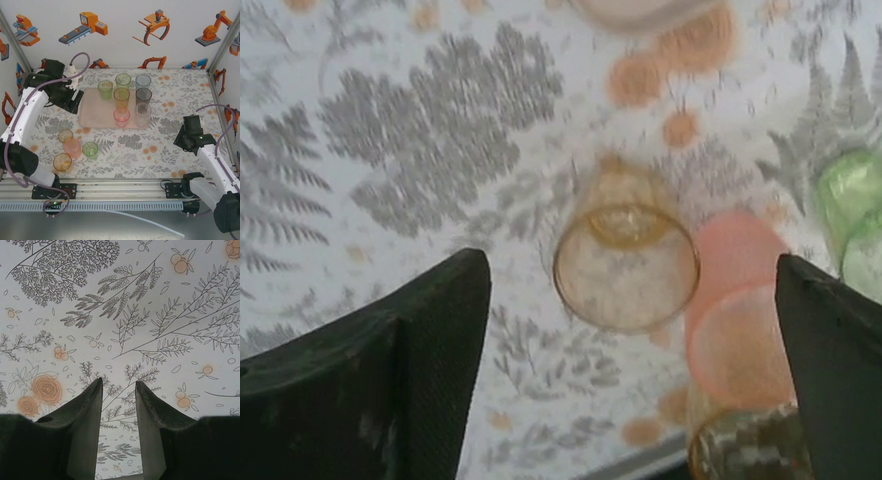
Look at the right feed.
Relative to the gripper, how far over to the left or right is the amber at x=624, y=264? 3 millimeters left
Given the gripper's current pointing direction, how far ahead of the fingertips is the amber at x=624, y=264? around 99 millimeters
